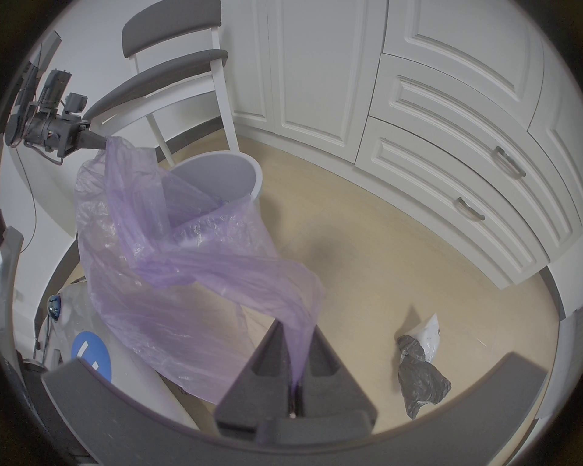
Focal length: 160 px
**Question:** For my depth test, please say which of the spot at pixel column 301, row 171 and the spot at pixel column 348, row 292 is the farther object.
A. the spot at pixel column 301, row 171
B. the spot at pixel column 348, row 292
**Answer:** A. the spot at pixel column 301, row 171

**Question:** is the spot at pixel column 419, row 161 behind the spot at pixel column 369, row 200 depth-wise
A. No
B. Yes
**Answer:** A. No

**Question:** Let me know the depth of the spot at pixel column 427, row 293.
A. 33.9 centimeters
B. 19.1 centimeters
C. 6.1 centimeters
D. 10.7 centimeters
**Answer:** A. 33.9 centimeters

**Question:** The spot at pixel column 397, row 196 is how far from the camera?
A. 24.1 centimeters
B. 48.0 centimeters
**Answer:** B. 48.0 centimeters

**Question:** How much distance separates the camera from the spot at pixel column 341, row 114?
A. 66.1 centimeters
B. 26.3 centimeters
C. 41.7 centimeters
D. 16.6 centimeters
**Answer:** C. 41.7 centimeters

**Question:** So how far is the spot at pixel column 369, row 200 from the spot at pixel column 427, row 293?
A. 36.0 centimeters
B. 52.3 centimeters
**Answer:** A. 36.0 centimeters

